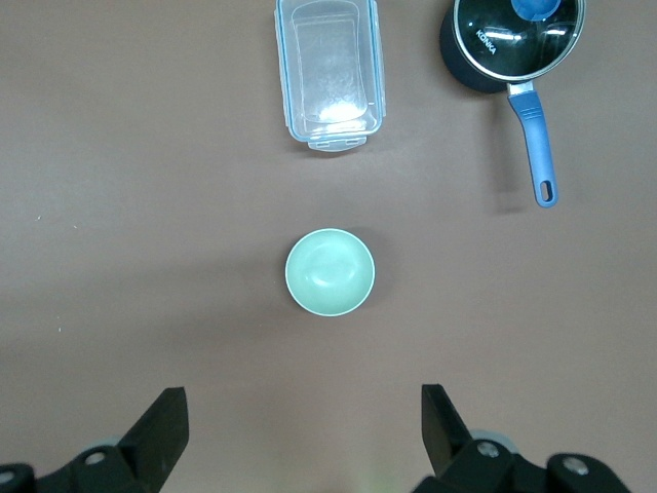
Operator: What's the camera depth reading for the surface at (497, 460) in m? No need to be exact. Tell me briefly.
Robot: The camera is 0.10 m from the surface at (497, 460).
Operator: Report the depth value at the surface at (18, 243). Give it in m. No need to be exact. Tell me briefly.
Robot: It's roughly 0.64 m from the lens.
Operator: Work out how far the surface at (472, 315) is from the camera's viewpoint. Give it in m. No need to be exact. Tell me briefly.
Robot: Roughly 0.65 m from the viewpoint.
